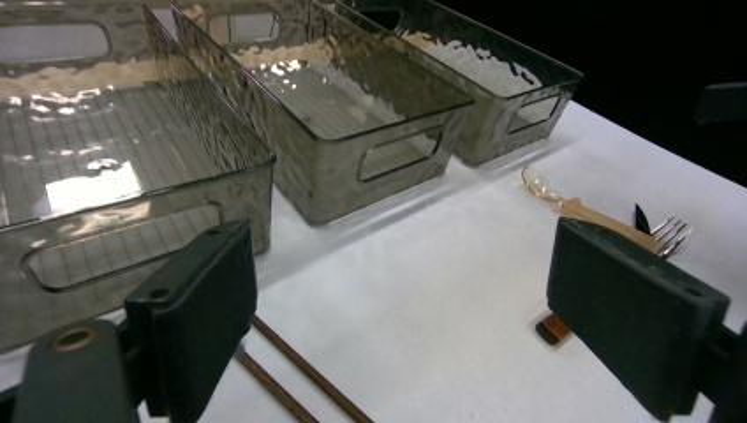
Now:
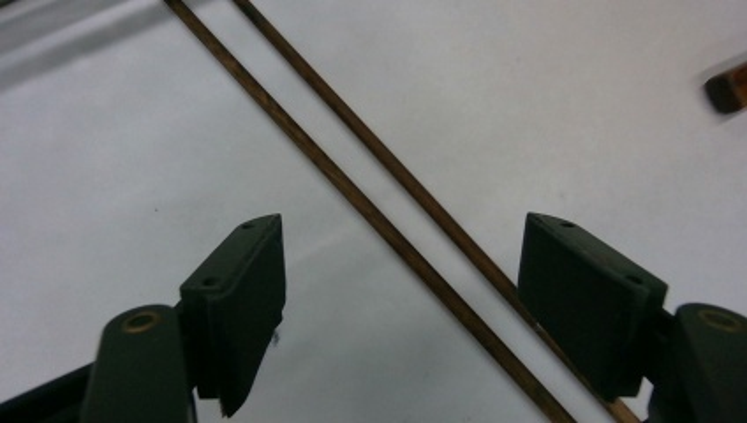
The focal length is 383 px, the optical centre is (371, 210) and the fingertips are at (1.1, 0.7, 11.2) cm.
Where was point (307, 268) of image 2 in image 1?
out of view
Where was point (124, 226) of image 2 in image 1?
out of view
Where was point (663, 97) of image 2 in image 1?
[514, 339]
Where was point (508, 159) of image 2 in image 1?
[426, 392]
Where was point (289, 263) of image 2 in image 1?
out of view
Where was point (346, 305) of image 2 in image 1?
out of view
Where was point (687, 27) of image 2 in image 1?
[512, 297]
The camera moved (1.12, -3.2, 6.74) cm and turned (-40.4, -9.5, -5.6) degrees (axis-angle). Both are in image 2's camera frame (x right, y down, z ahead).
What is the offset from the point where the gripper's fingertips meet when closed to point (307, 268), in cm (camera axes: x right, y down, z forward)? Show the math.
In image 1: out of view, so can't triangulate
Estimated depth ≈ 13.7 cm
Right of the camera = (x - centre x) × depth / focal length = (307 - 371) × 13.7 / 383 = -2.3 cm
Down from the camera = (y - centre y) × depth / focal length = (268 - 210) × 13.7 / 383 = 2.1 cm
Offset = (right, down, depth) - fingertips = (-2.3, 2.1, 13.7) - (1.1, 0.7, 11.2) = (-3.4, 1.4, 2.5) cm
Between the fingers? no
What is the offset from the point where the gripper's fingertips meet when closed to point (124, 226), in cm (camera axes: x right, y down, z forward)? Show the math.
In image 1: out of view, so can't triangulate
Estimated depth ≈ 13.3 cm
Right of the camera = (x - centre x) × depth / focal length = (124 - 371) × 13.3 / 383 = -8.6 cm
Down from the camera = (y - centre y) × depth / focal length = (226 - 210) × 13.3 / 383 = 0.6 cm
Offset = (right, down, depth) - fingertips = (-8.6, 0.6, 13.3) - (1.1, 0.7, 11.2) = (-9.7, -0.1, 2.1) cm
Between the fingers? no
